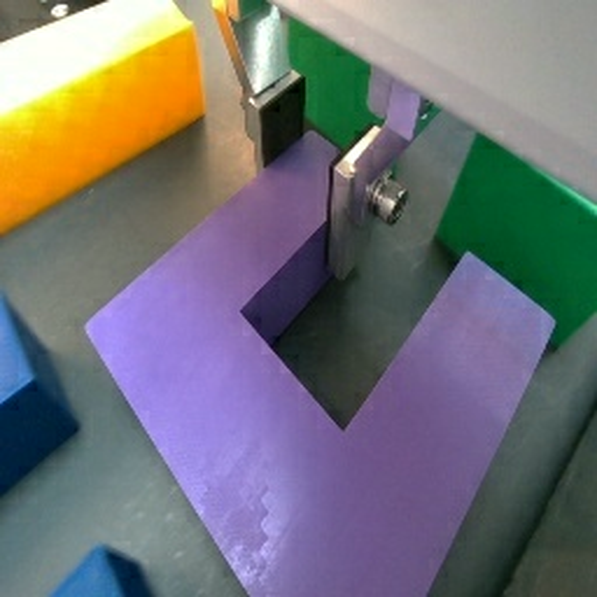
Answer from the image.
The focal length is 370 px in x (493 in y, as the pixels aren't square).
Less than 7.7 centimeters from the camera: is that where point 367,320 is?
No

What is the distance between the camera and point 311,579 (centimeters)?
8.7

Quick one: depth of point 19,227 (centimeters)?
15.7

